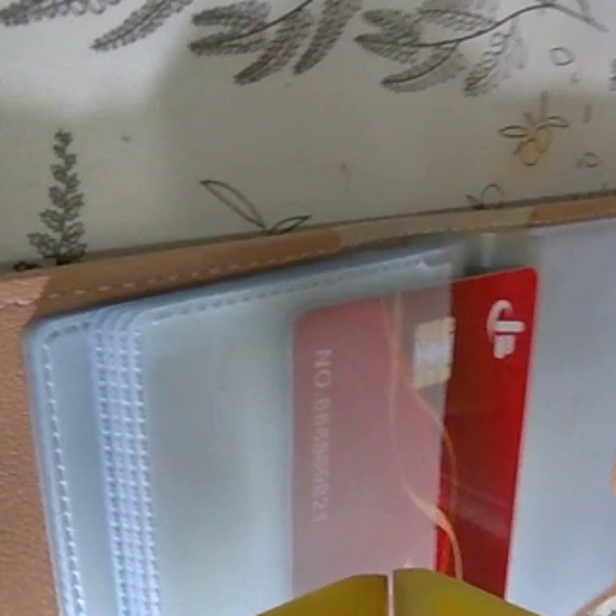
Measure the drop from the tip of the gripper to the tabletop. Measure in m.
The drop is 0.034 meters.
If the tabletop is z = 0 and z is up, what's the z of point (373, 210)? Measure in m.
Its height is 0.000 meters.
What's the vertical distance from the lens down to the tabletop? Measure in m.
The camera is at 0.092 meters.
